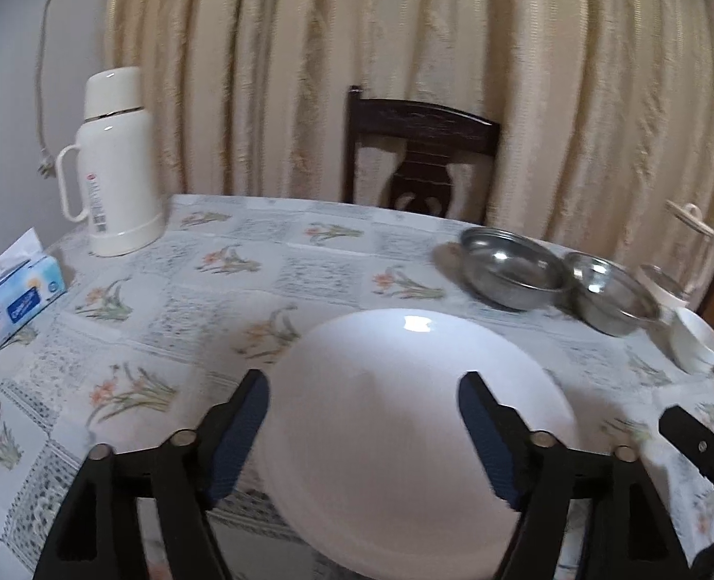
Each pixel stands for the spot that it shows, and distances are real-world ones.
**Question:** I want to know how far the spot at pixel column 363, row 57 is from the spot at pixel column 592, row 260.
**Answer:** It's about 64.5cm.

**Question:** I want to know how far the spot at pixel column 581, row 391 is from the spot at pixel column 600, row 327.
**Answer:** It's about 12.4cm.

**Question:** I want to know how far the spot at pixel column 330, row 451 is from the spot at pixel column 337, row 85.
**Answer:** It's about 74.0cm.

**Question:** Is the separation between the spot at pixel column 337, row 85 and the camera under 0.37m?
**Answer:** No

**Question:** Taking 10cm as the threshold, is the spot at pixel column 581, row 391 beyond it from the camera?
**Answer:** Yes

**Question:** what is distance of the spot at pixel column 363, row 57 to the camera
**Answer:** The depth is 59.8cm.

